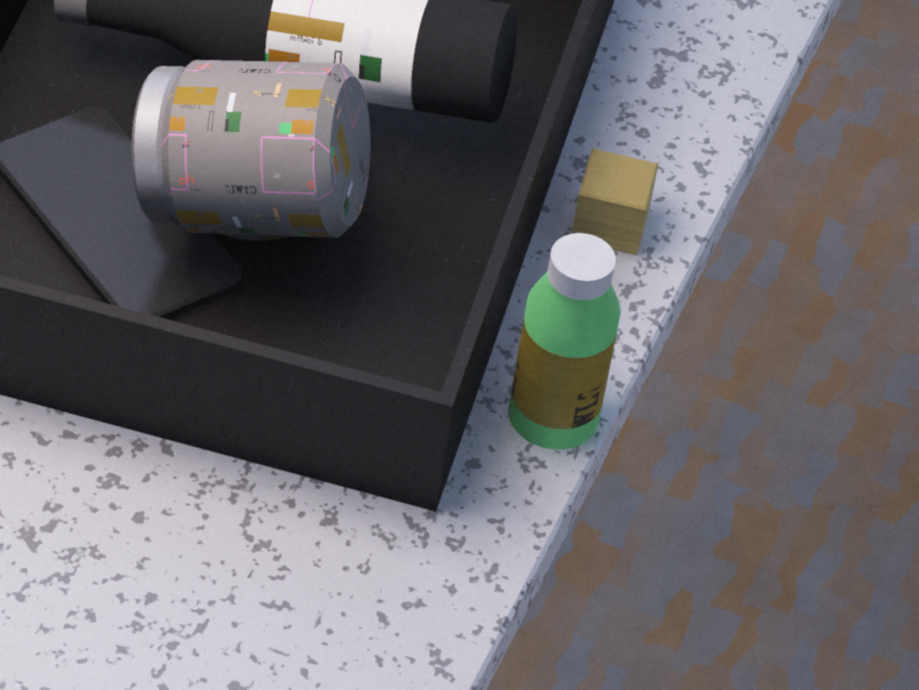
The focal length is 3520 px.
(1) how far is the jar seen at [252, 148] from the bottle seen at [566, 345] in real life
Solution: 0.17 m
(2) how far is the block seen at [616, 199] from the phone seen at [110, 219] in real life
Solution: 0.25 m
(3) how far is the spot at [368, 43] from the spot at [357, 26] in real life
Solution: 0.01 m
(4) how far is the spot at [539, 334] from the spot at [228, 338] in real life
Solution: 0.15 m
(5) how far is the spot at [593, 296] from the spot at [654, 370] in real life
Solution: 1.39 m
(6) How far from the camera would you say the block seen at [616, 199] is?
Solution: 1.75 m
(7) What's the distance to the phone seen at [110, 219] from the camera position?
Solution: 1.74 m
